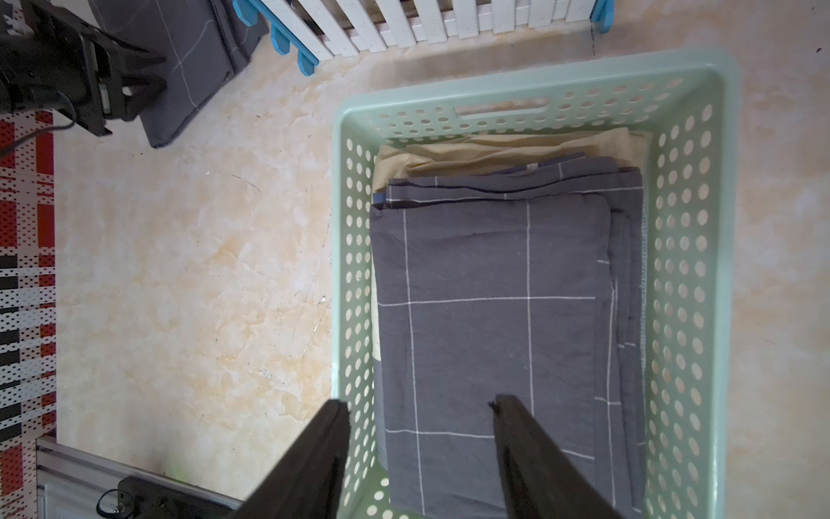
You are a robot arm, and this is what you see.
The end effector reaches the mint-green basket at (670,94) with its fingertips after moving 6.6 in right, 3.6 in up and 6.1 in forward.
